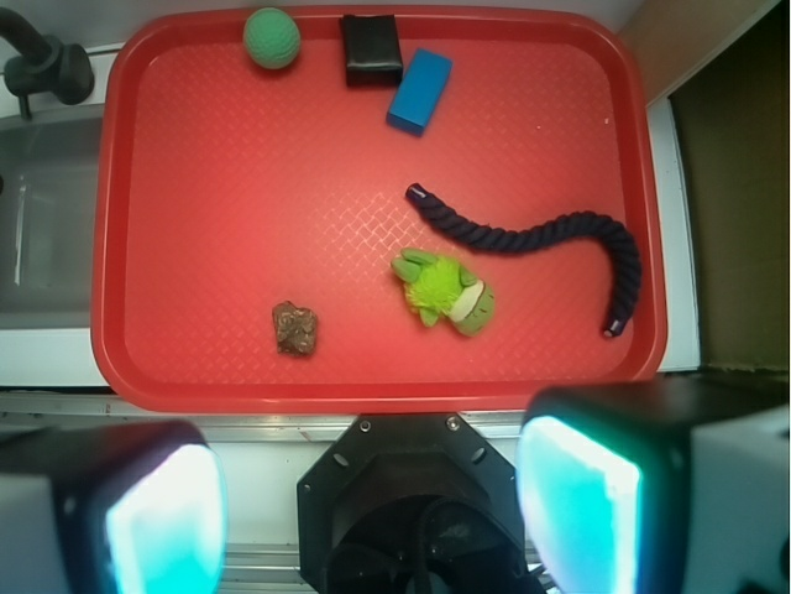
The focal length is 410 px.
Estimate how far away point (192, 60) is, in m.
0.304
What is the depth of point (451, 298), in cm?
26.0
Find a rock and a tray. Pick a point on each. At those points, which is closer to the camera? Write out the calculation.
Rock: at (294, 326), depth ≈ 26.9 cm
Tray: at (221, 186), depth ≈ 29.6 cm
Comparison: 26.9 < 29.6
Answer: rock
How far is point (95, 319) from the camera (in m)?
0.268
